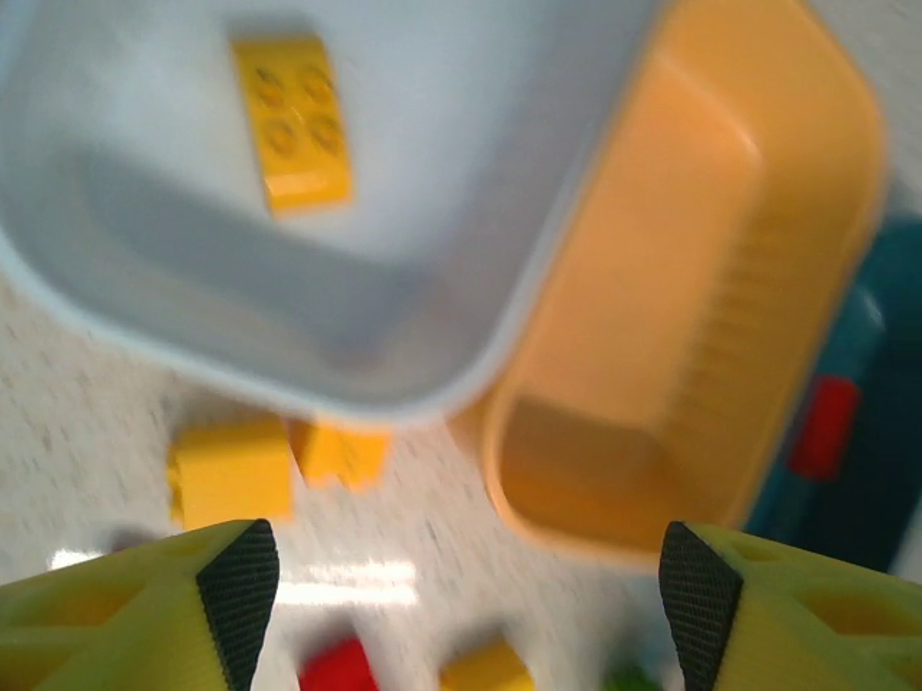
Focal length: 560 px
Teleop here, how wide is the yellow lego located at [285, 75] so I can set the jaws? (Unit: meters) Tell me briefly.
Maybe 0.032 m.
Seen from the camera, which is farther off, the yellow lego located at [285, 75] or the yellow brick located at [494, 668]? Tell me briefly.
Probably the yellow brick.
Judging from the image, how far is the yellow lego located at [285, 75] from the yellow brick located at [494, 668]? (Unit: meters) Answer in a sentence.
It's about 0.293 m.
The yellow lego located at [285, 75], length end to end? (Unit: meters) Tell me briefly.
Looks like 0.058 m.
